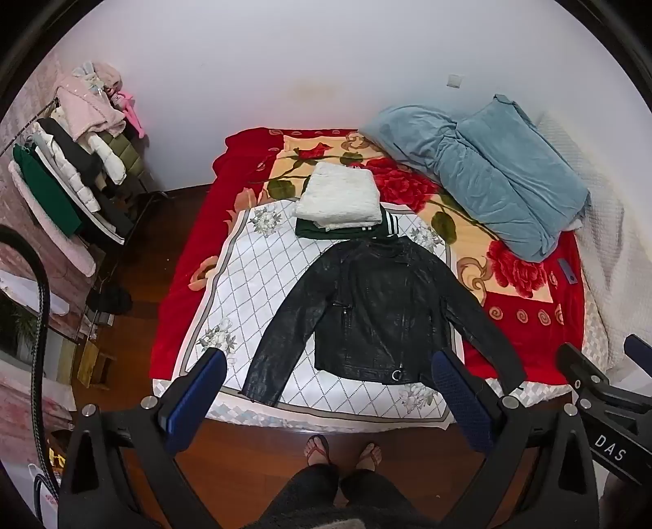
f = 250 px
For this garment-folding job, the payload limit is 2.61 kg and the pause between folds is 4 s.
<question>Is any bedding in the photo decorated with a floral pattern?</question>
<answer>Yes, it is.</answer>
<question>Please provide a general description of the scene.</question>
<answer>The photo looks down on a bedroom with a reddish-brown floor and pale walls, where a bed is covered with several patterned layers. Garments lie on the bed, and more clothes hang on a rack to the left. A person in sandals stands at the near side, and black gripper arms with blue pads extend into the view.</answer>
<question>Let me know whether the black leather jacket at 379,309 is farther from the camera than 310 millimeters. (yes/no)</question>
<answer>yes</answer>
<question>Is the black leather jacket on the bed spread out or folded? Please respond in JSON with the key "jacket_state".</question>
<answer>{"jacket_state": "spread out"}</answer>
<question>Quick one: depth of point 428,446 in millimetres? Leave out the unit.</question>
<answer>791</answer>
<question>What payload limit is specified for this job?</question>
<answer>2.61 kg</answer>
